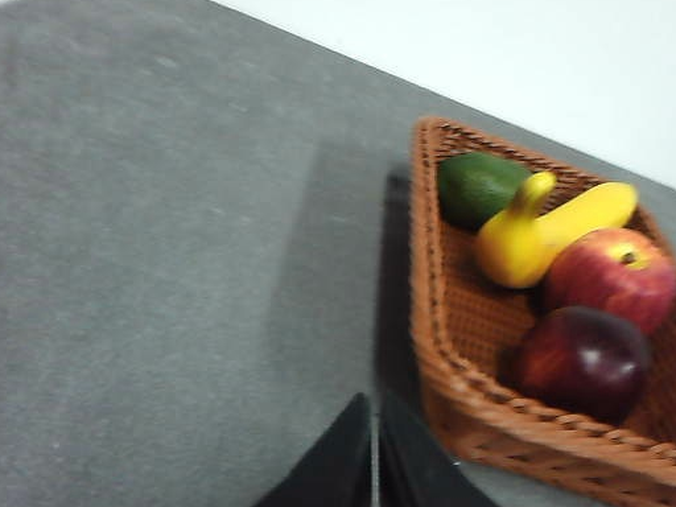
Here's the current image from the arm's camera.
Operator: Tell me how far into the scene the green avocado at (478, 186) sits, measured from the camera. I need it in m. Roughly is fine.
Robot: 0.42 metres.
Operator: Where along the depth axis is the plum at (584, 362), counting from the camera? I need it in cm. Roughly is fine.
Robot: 27 centimetres.
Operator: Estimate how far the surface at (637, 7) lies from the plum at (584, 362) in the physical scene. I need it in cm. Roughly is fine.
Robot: 54 centimetres.
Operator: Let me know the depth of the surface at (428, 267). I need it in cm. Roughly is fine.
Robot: 28 centimetres.
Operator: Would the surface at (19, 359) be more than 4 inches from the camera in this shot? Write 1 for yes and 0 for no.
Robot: 1
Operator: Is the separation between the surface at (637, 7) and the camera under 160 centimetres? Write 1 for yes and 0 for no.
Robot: 1
